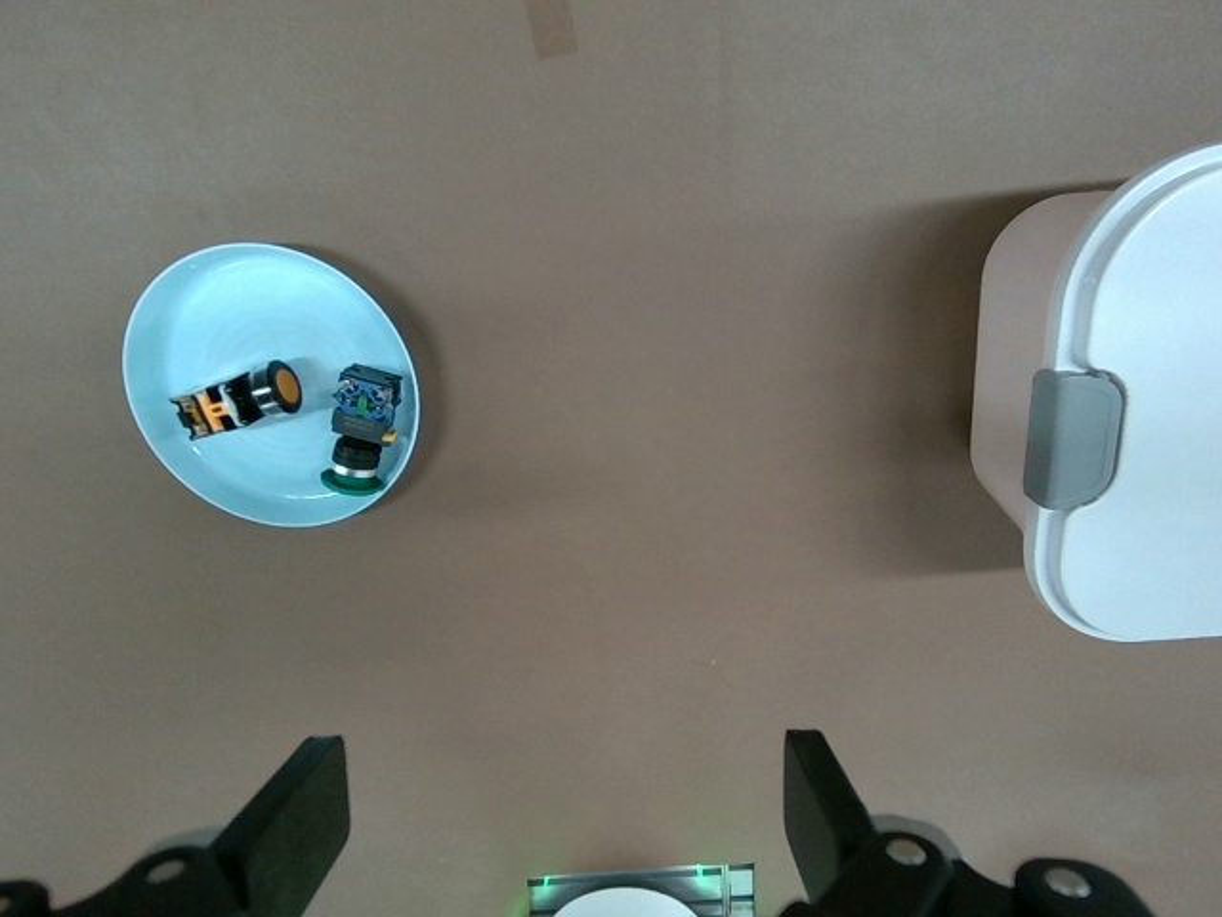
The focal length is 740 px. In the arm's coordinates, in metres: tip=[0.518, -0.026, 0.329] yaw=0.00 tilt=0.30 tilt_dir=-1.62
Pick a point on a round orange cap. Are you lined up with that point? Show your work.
Round orange cap: pixel (285, 388)
Spot straight below the gripper: (605, 366)
Offset right in the picture: about -0.199 m
Offset up in the picture: about -0.004 m
Picture right, in the arm's axes = (cos(yaw), sin(yaw)) = (cos(0.00), sin(0.00)) = (1.000, 0.000)
Picture up, in the arm's axes = (-sin(yaw), cos(yaw)) = (0.000, 1.000)
Move = offset right * picture right + offset up * picture up = -0.199 * (1.000, 0.000) + (-0.004) * (0.000, 1.000) = (-0.199, -0.004) m
Target = tip + move = (0.518, -0.026) + (-0.199, -0.004) = (0.319, -0.030) m
Distance to move = sqrt((-0.199)^2 + (-0.004)^2) = 0.199 m
Lined up (within 0.02 m)? 0.199 >= 0.02, so no
